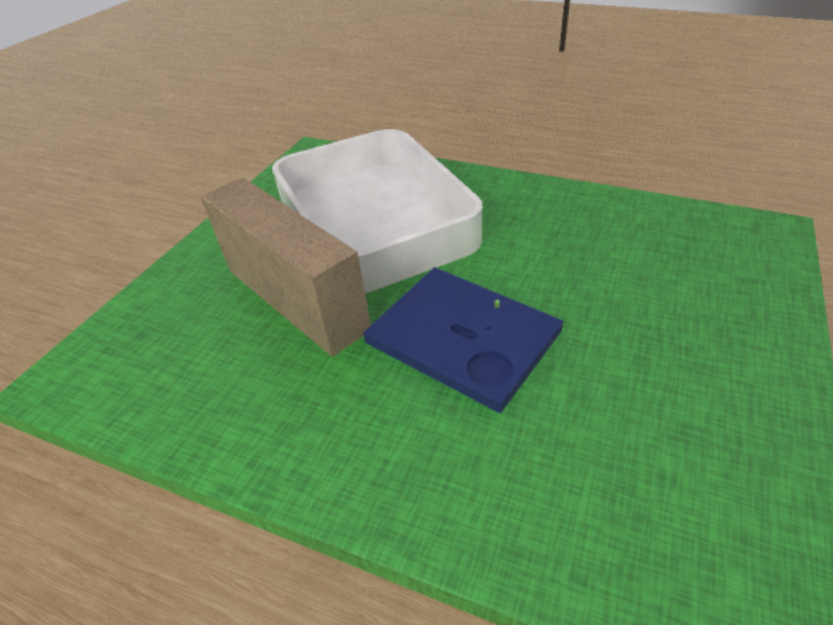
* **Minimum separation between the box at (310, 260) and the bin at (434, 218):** 1.3 centimeters
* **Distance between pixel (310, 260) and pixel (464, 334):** 16.3 centimeters
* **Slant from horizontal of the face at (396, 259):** 90 deg
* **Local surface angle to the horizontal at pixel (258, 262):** 90 deg
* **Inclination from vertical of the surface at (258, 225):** 90 deg
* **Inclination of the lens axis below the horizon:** 44 deg
